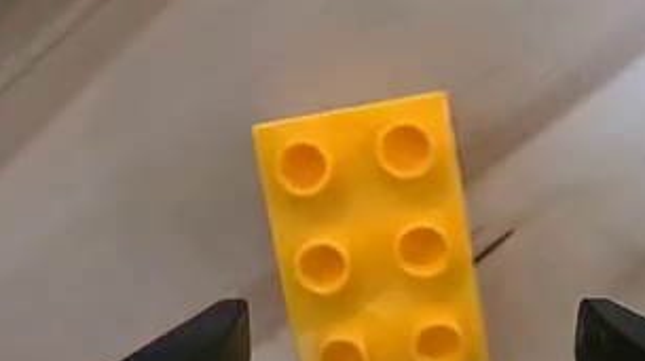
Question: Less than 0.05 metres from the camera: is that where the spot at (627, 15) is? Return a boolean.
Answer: false

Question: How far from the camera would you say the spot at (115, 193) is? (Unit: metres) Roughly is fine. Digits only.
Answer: 0.14

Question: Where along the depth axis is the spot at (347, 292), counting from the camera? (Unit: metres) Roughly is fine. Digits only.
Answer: 0.11

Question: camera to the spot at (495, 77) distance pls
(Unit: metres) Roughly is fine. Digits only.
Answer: 0.12

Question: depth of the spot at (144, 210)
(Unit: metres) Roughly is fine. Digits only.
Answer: 0.13

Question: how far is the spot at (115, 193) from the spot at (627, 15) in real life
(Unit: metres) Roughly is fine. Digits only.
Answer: 0.10

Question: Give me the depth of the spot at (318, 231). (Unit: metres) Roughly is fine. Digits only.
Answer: 0.11

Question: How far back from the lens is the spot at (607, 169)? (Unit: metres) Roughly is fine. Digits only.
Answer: 0.12

